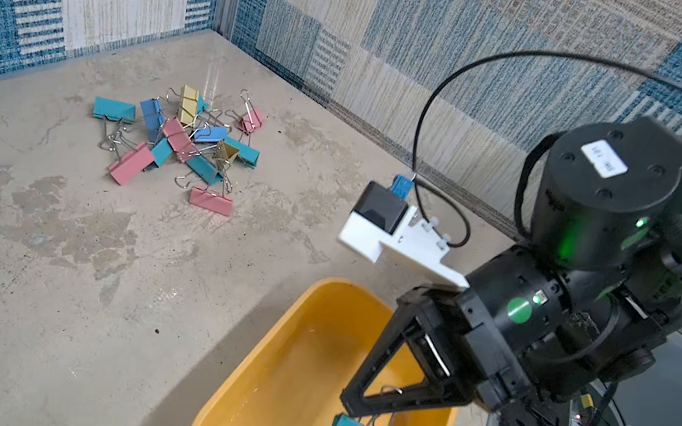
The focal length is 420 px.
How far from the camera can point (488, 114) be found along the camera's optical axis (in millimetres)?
729

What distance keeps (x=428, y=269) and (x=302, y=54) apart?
2.139ft

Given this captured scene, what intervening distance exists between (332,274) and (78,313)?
0.915 ft

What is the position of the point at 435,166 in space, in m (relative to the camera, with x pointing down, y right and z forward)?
(-0.078, 0.166, 0.806)

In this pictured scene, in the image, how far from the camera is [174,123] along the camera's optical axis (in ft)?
1.722

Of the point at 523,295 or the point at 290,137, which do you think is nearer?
the point at 523,295

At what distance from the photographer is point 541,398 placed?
0.487 metres

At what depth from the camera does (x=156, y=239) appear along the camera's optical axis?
43.9 centimetres

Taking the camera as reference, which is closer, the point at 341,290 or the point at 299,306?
the point at 299,306

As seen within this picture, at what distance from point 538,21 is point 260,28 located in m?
0.497

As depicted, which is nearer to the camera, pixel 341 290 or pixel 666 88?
pixel 341 290

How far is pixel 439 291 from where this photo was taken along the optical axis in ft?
0.961

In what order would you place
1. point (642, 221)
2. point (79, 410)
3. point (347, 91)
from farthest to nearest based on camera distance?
point (347, 91), point (79, 410), point (642, 221)

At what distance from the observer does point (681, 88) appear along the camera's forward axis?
54.7cm

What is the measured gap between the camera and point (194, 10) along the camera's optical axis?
81.5 cm

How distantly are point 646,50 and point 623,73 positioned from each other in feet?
0.105

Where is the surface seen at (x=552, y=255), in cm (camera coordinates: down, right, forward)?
(2.6, 12.8, 27.5)

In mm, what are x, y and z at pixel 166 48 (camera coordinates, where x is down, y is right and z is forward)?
(-266, -309, 716)

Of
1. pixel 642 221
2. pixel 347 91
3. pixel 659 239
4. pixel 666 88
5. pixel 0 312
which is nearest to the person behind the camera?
pixel 642 221

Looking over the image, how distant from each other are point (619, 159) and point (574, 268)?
0.210 ft

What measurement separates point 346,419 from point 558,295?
0.523ft

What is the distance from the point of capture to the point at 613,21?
610 mm

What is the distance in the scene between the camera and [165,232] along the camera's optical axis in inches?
17.77
